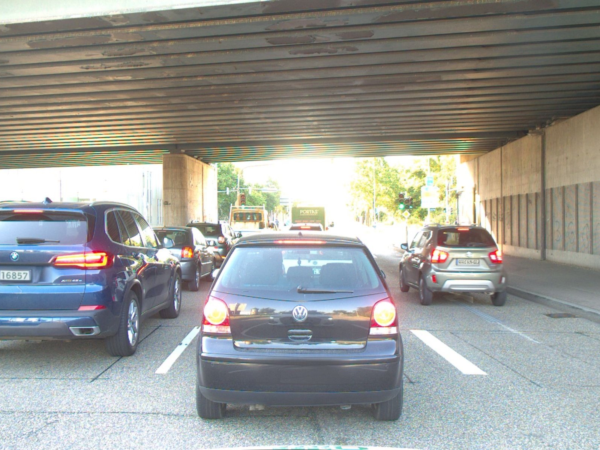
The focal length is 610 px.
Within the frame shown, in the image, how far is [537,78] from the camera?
16.0 meters

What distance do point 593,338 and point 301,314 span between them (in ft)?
19.9

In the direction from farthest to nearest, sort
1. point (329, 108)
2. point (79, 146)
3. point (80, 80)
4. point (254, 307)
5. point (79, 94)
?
point (79, 146), point (329, 108), point (79, 94), point (80, 80), point (254, 307)

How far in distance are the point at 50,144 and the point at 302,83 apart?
54.2 ft

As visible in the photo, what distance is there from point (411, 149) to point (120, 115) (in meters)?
16.9

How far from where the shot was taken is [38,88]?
54.4ft

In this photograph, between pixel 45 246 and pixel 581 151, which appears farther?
pixel 581 151

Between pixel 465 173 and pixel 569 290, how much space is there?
22.1m

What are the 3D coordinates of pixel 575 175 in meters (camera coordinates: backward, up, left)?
(-19.13, 1.47, -8.64)

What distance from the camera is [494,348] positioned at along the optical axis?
7.84 m

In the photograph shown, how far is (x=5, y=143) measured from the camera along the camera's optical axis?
89.6 feet

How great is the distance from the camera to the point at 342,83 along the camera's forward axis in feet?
53.1

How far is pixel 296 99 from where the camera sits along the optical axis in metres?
18.4

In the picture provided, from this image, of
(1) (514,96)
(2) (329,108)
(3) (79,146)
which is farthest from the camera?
(3) (79,146)

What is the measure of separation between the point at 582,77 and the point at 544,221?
22.7 ft

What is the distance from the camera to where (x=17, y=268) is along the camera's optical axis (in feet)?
20.2

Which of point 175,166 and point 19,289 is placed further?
point 175,166

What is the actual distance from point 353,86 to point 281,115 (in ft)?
15.4

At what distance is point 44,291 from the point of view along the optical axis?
613cm

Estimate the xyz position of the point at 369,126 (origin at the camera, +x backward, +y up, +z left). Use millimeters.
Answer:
(-24132, 3724, -2756)

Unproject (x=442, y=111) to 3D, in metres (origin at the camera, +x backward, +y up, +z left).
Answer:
(-20.63, 3.66, -4.83)

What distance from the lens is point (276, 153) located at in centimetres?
3366
